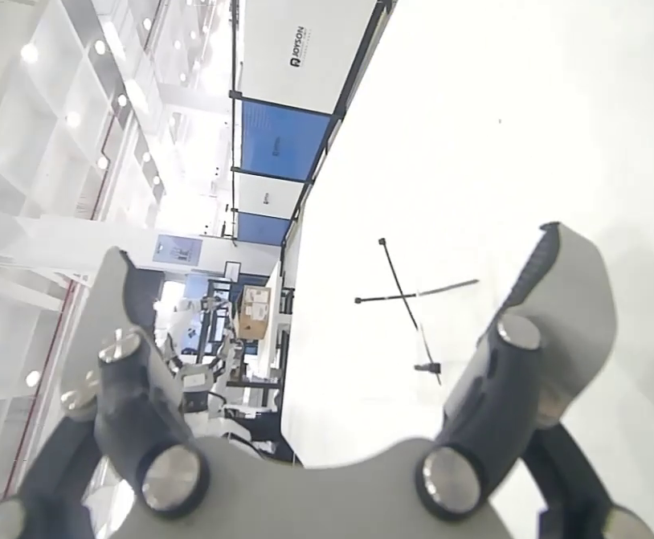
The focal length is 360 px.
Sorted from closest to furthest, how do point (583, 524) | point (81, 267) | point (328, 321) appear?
1. point (583, 524)
2. point (328, 321)
3. point (81, 267)

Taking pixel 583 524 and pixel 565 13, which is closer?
pixel 583 524

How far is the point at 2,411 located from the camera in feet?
14.402

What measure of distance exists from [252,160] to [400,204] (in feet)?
11.799

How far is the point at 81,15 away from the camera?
12.679 ft

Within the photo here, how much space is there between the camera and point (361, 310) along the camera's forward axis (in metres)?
0.457

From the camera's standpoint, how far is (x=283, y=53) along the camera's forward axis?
244.7cm

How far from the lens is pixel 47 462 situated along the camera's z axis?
0.078 meters

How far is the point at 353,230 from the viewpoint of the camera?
516mm

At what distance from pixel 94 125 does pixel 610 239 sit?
233.11 inches

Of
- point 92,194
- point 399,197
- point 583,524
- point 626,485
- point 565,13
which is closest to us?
point 583,524

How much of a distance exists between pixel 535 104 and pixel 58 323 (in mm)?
5913

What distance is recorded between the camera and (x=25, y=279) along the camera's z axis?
4309 mm

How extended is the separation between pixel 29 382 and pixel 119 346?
19.505 ft

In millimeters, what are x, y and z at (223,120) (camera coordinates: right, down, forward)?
(-1581, -2331, 5310)

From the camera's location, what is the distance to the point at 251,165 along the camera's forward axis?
3764mm

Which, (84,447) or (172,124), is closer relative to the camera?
(84,447)

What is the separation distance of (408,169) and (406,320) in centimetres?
14.6

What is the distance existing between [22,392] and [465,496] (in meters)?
6.027

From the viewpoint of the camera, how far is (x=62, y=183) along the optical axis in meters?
4.478

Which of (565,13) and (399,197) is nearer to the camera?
(565,13)

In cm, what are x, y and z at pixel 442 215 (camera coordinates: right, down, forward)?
(8.7, -4.2, 26.3)

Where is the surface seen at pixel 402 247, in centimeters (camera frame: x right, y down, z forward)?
(7.2, -2.4, 33.9)
